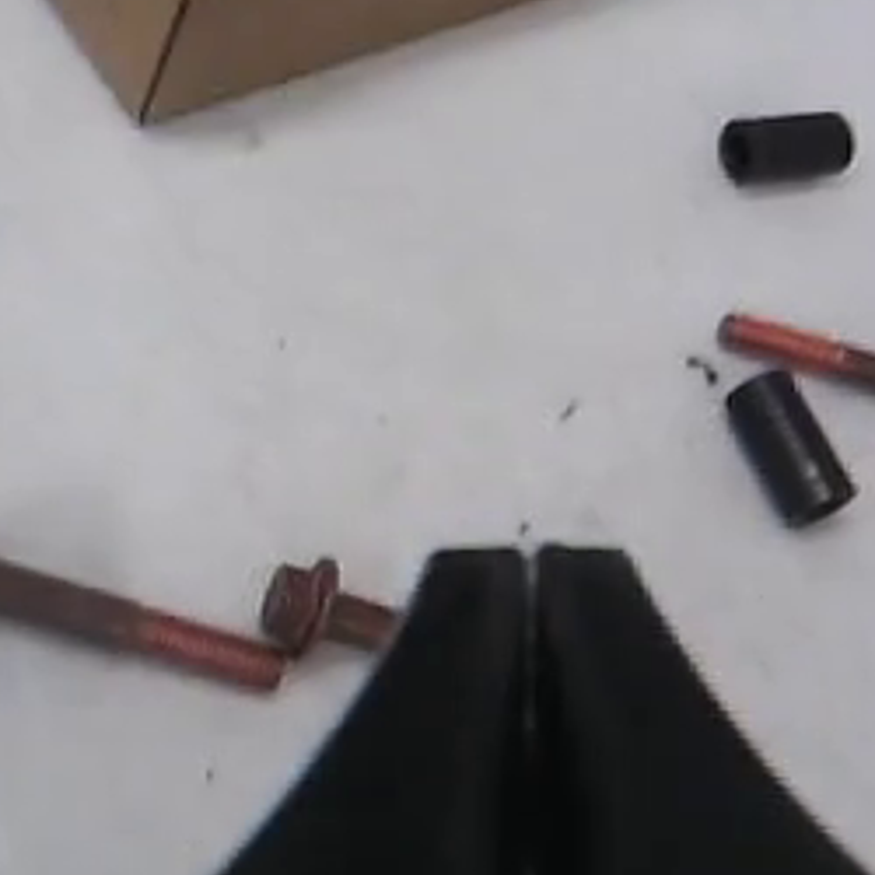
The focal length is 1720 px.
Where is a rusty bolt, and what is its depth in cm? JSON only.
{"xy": [306, 603], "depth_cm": 31.9}
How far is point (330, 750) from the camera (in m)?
0.089
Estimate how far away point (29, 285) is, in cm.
35.1
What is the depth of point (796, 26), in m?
0.502
